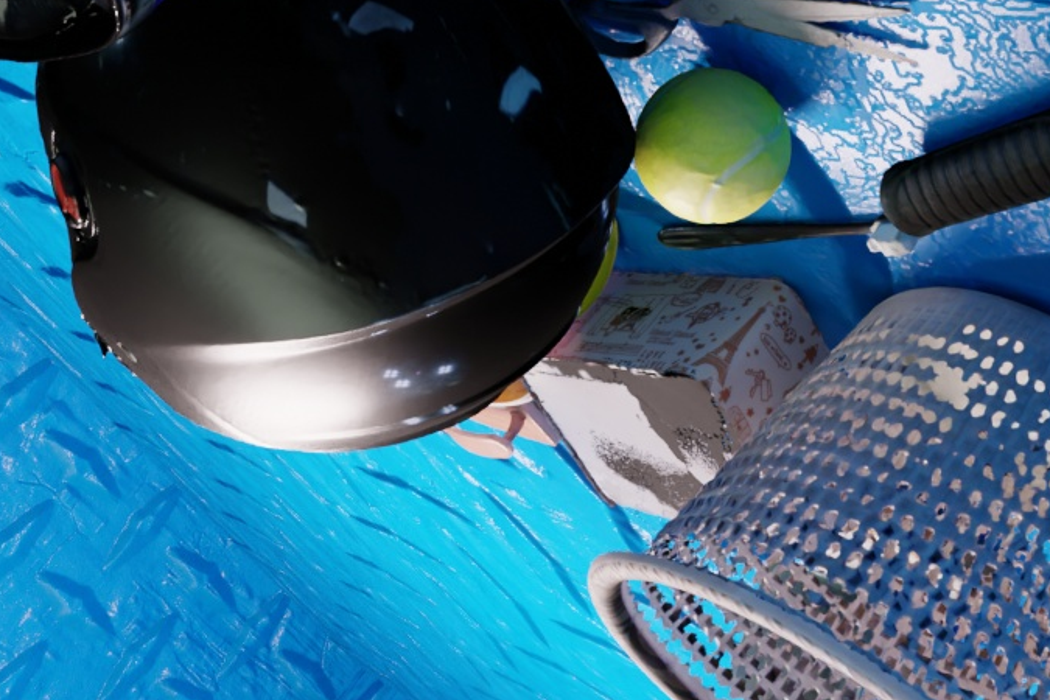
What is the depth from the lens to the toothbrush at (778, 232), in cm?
67.6
